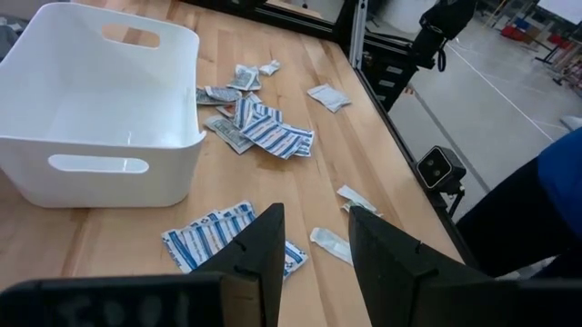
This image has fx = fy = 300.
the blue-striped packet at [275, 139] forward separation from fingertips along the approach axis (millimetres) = 248
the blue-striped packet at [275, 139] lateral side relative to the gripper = left
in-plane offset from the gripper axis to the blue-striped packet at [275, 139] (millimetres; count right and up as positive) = (-32, -35)
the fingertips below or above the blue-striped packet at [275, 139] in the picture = below
